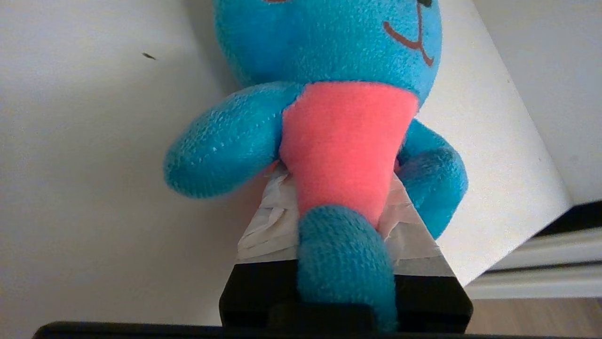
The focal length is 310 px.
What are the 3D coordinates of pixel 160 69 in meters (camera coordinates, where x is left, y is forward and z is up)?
(0.066, 0.140, 0.048)

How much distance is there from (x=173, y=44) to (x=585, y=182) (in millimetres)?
478

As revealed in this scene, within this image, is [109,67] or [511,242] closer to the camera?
[109,67]

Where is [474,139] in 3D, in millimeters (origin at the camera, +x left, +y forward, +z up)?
(-169, 295, 34)

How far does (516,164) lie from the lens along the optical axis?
32.6cm

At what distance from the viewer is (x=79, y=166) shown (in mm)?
110

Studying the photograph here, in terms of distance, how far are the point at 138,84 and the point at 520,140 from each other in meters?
0.40

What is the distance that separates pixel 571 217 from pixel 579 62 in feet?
0.63

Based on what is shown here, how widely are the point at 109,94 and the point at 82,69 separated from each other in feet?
0.05

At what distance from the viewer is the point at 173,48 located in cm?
14.8

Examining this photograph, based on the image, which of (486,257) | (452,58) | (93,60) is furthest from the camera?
(452,58)

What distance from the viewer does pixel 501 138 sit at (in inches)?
13.01

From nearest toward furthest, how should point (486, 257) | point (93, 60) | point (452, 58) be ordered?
point (93, 60), point (486, 257), point (452, 58)

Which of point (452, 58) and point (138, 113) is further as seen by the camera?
point (452, 58)

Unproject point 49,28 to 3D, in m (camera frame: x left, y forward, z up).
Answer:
(0.102, 0.121, 0.059)

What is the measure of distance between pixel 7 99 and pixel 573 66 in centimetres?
52.1

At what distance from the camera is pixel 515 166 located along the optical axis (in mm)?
323

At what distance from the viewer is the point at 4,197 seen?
0.10 meters

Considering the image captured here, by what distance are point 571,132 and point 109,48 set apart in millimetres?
490

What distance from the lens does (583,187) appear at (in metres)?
0.38

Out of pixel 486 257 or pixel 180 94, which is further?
pixel 486 257

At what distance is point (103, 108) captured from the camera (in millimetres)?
121

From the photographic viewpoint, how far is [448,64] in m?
0.33
